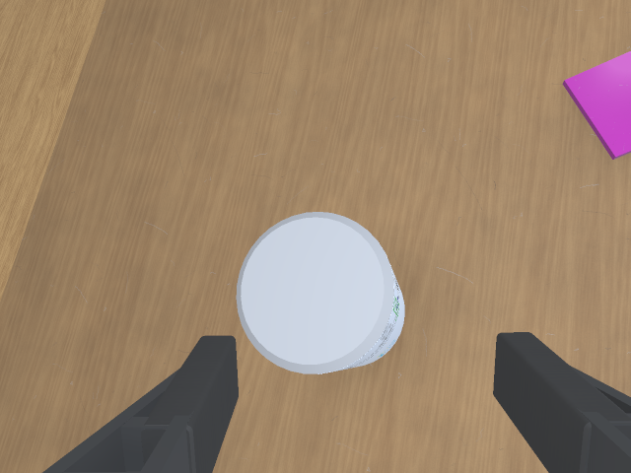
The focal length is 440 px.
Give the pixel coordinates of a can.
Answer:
[319, 295]

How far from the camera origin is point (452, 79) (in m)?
0.323

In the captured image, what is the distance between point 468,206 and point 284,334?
0.170 m

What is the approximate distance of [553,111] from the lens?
0.981 ft

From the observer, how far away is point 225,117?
0.363 m

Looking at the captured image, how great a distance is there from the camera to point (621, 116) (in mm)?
283

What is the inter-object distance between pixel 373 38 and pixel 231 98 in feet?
0.411

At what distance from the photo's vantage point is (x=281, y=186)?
13.16 inches

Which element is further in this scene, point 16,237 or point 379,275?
point 16,237

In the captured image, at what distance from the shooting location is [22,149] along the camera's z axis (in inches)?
57.57

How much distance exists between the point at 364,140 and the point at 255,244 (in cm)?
15.5

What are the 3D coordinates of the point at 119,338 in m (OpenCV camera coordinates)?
(-0.150, 0.078, 0.335)

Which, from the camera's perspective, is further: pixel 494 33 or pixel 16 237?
pixel 16 237

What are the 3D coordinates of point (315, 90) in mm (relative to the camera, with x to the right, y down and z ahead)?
(0, -117, 349)

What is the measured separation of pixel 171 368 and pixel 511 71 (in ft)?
1.072

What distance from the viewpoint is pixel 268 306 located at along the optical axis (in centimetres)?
19.7

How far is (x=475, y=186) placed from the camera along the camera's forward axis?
0.981 ft
